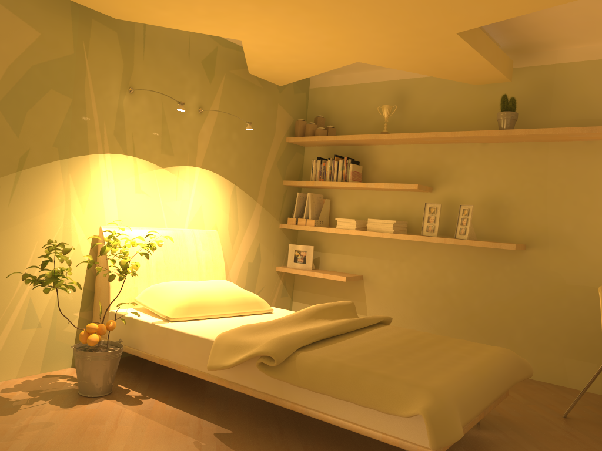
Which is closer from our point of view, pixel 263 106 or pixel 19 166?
pixel 19 166

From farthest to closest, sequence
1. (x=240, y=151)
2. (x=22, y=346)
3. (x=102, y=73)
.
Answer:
(x=240, y=151), (x=102, y=73), (x=22, y=346)

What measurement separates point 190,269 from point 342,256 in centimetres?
155

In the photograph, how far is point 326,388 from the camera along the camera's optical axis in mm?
2184

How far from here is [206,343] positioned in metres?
2.68

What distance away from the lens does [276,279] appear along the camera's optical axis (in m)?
4.85

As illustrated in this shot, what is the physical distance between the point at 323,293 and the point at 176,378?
197cm

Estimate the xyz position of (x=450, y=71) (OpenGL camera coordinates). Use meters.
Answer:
(1.06, 1.09, -3.68)

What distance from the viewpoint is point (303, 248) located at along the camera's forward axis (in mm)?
4768

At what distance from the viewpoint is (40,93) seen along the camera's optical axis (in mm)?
2965

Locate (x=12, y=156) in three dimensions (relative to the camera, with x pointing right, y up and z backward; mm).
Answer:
(-1585, 380, -2866)

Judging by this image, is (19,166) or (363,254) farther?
(363,254)

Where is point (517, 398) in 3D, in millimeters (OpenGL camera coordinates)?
(1381, -1104, -3323)

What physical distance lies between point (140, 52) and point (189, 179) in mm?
949

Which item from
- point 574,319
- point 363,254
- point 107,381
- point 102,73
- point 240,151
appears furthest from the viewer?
point 363,254

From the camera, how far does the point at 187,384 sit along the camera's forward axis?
3.09 metres

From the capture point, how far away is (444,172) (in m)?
4.24

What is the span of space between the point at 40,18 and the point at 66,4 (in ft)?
0.65

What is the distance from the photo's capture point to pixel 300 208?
4833mm

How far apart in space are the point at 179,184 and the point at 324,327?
1758 mm

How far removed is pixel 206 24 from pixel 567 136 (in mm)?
2489

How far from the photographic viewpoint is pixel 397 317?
14.5 feet

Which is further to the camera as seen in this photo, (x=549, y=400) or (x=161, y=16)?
(x=549, y=400)
